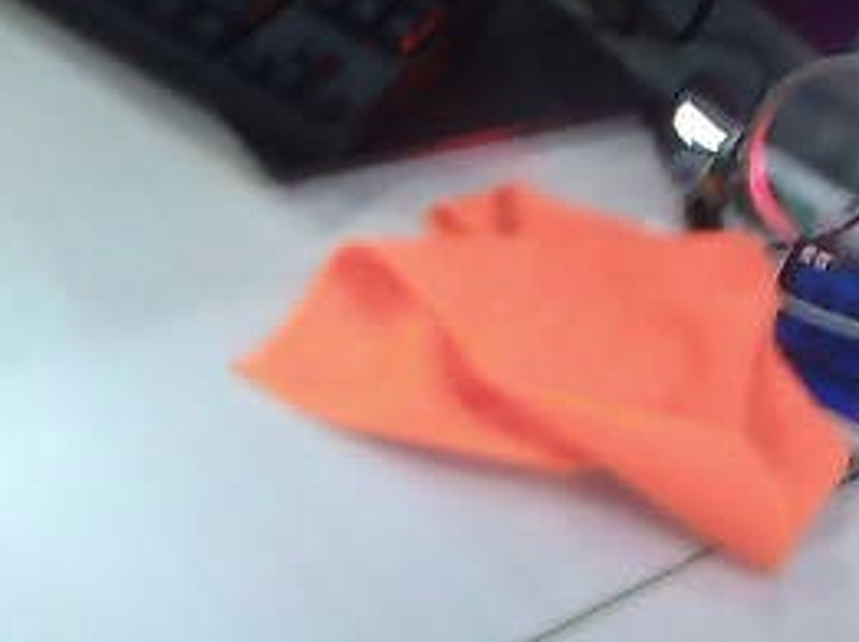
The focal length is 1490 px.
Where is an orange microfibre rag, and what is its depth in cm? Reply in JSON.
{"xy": [544, 334], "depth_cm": 58.4}
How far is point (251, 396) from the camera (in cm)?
58.0
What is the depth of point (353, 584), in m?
0.53
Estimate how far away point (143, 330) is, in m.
0.59
